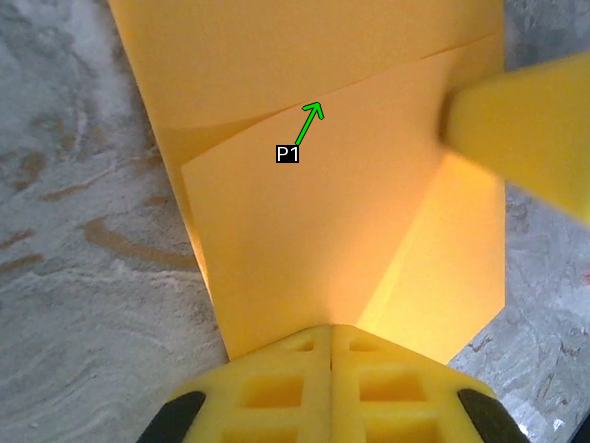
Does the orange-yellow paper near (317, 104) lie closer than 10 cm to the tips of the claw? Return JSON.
{"answer": true}
